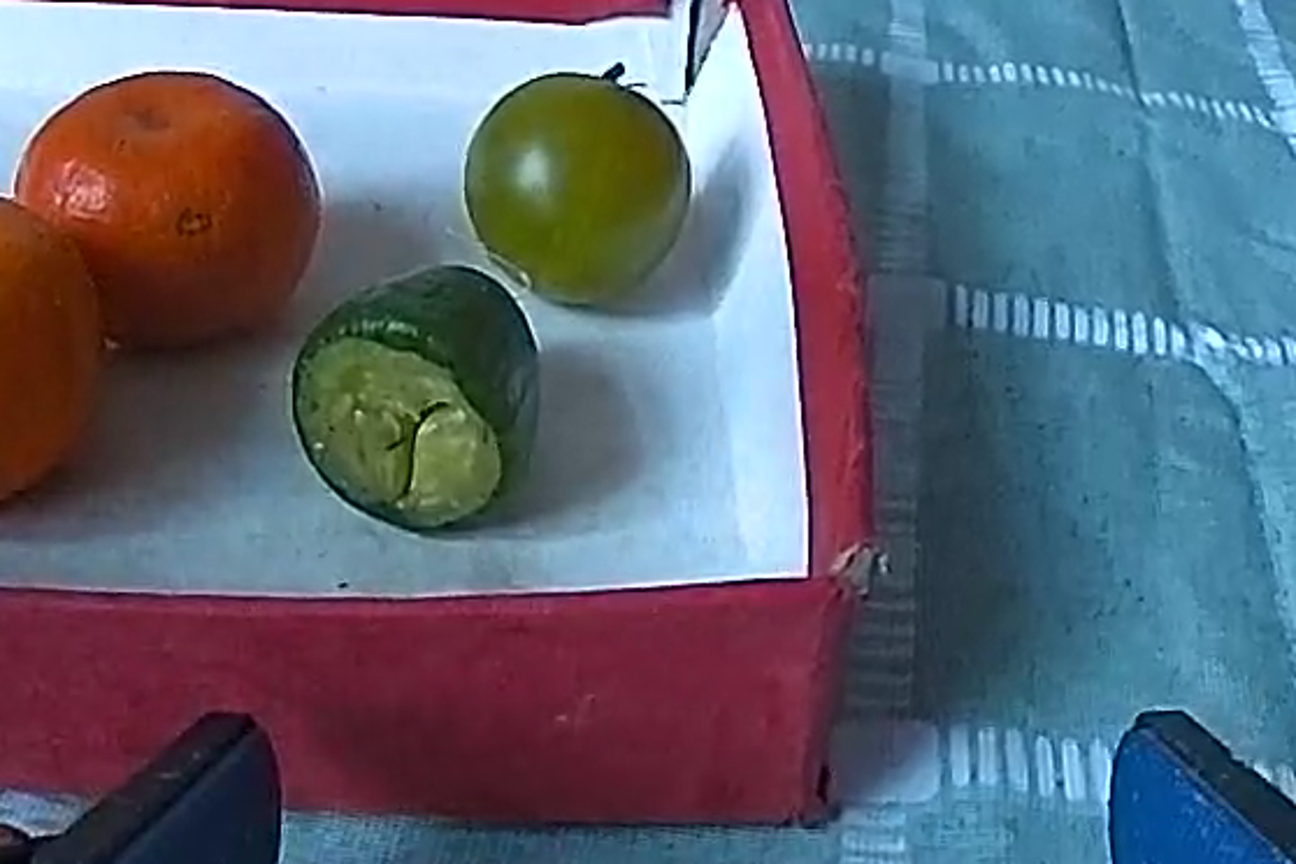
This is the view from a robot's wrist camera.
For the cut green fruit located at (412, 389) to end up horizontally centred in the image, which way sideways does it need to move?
Right.

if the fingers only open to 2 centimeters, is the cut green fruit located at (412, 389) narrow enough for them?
Nope.

